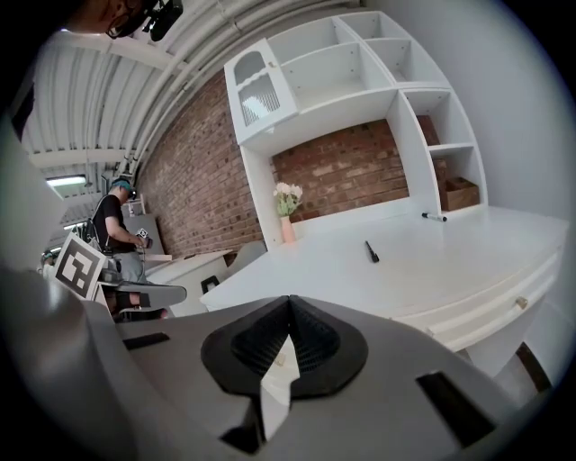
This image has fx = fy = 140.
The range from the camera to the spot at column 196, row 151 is 1.08 m.
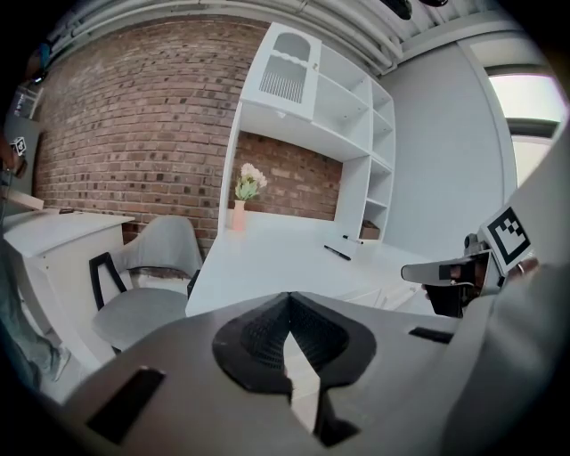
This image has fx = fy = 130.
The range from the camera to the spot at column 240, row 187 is 0.56 m.
